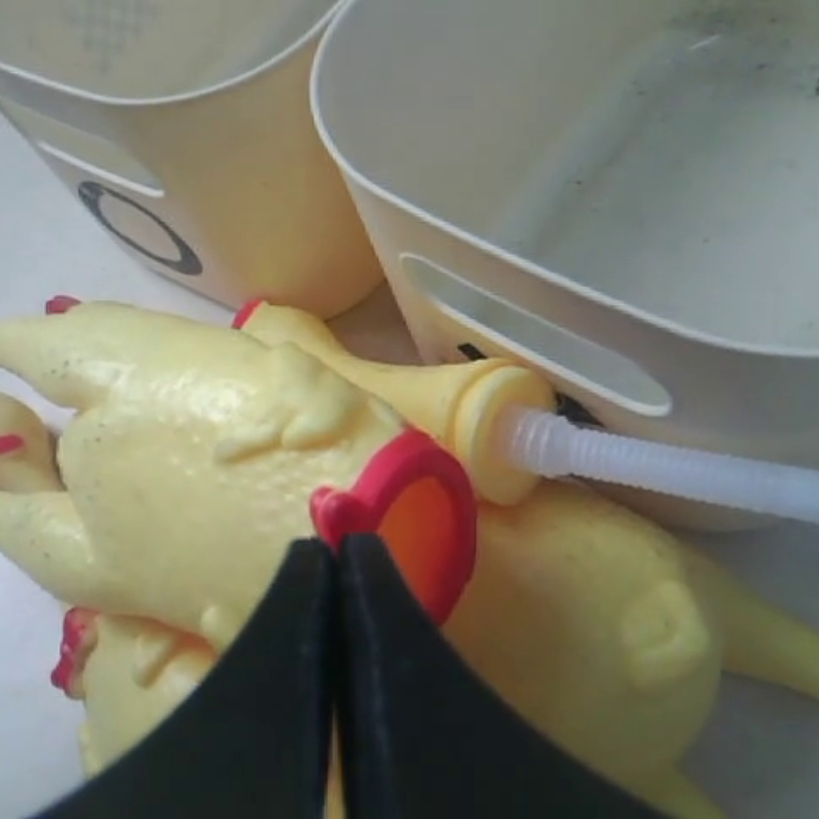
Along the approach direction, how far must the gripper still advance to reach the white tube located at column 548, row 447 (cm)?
9.6 cm
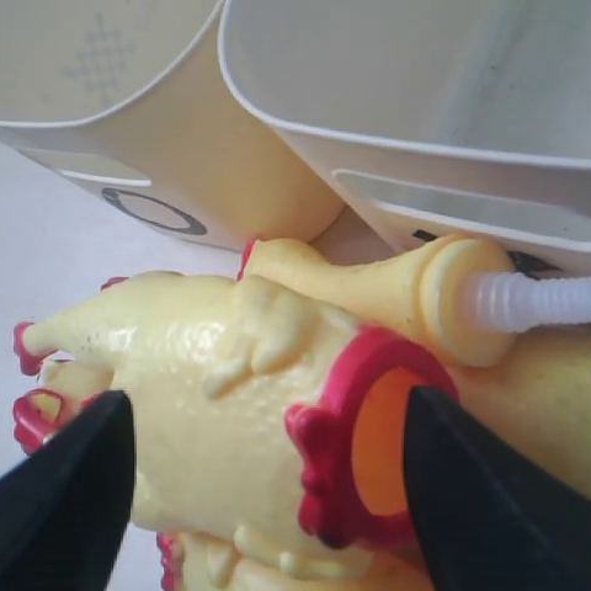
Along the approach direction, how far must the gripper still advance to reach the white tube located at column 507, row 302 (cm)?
5.4 cm
